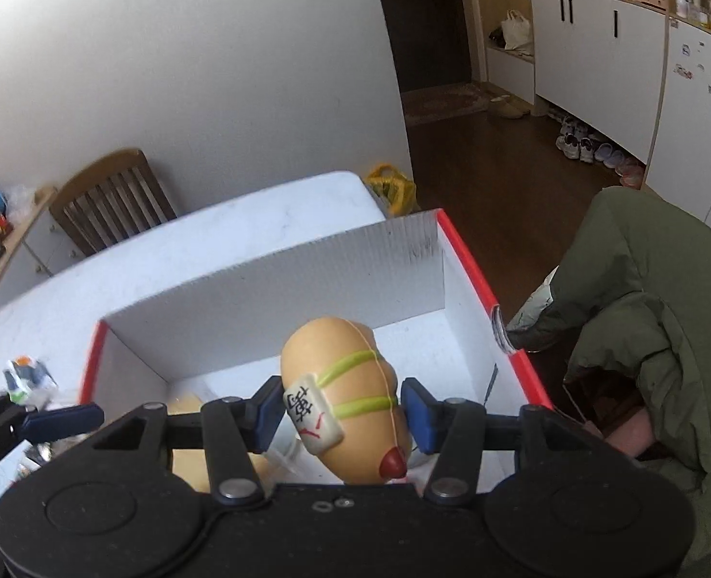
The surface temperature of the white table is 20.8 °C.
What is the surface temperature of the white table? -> 20.8 °C
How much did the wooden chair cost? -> Can't tell from the photo.
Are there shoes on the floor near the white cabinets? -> Yes, several shoes are on the floor by the cabinets.
Is the point at (213, 447) less than 0.1 m away from where the picture was taken? Answer yes or no. -> Yes.
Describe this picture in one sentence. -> A black gripper holds a tan toy with green stripes above an open white box with red edges, in a room with a white table, a wooden chair and shoes by a cabinet.
